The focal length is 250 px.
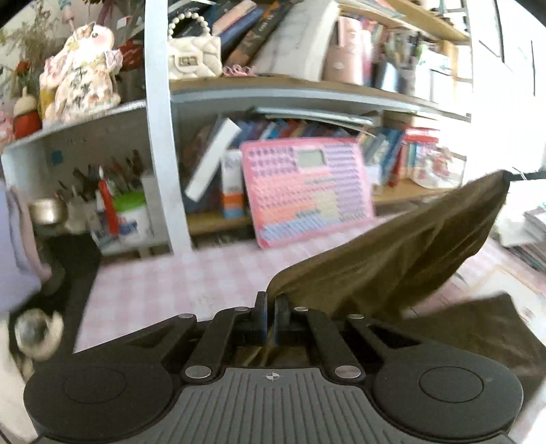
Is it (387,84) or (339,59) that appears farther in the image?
(387,84)

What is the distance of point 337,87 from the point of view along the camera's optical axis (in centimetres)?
47.7

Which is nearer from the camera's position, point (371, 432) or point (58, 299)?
point (371, 432)

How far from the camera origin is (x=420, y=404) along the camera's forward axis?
0.042 meters

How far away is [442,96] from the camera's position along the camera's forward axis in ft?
1.786

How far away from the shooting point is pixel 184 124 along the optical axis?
647 millimetres

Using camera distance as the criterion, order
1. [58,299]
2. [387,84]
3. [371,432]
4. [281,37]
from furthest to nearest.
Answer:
1. [387,84]
2. [281,37]
3. [58,299]
4. [371,432]

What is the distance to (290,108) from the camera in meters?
0.504

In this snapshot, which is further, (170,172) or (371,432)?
(170,172)

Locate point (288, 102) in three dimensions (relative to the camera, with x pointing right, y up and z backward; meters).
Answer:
(0.037, 0.342, -0.594)

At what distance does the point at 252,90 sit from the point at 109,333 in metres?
0.566

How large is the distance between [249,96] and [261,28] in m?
0.170

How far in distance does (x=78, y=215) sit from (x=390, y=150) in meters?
0.871

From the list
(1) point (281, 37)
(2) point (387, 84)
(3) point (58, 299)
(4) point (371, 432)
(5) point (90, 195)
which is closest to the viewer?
(4) point (371, 432)

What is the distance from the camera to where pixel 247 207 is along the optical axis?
54.2cm

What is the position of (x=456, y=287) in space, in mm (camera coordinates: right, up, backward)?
(321, -91, -359)

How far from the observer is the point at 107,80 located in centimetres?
32.5

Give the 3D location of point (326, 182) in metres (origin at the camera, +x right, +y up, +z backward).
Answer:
(0.119, 0.119, -0.558)

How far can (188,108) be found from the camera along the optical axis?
63.0cm

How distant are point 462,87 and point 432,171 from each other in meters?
0.355

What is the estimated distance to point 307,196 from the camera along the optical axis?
1.770 feet

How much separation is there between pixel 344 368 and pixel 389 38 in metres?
0.727

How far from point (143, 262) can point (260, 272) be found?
0.248 m
